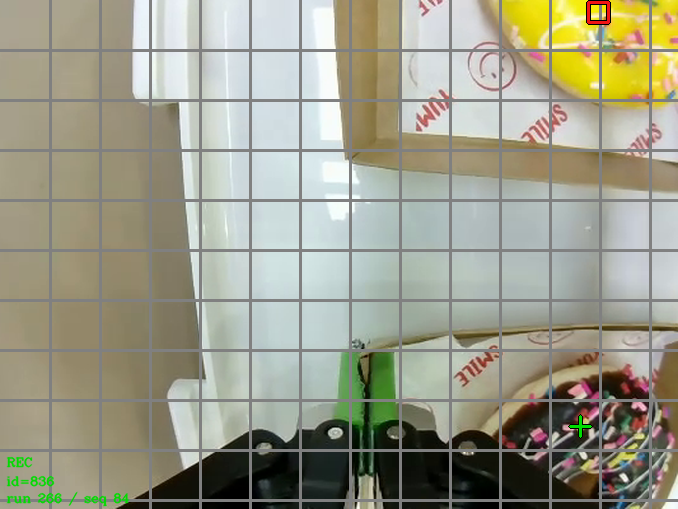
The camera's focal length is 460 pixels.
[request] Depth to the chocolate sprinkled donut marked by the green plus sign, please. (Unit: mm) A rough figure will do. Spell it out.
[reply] one hundred thirty-seven millimetres
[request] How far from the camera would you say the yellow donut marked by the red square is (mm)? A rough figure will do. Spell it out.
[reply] one hundred eight millimetres
